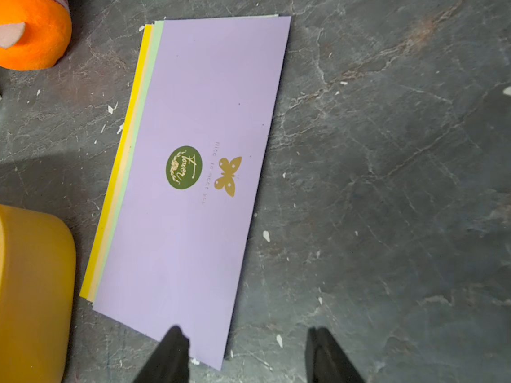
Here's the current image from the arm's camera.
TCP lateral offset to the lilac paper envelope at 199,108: 4cm left.
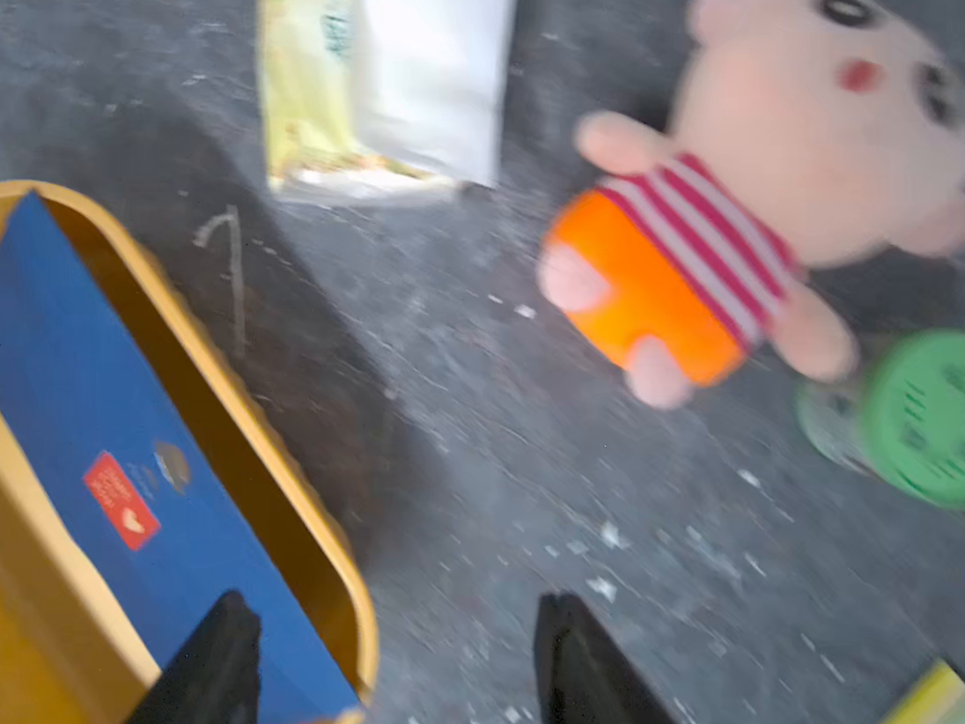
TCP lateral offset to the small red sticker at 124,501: 12cm left.
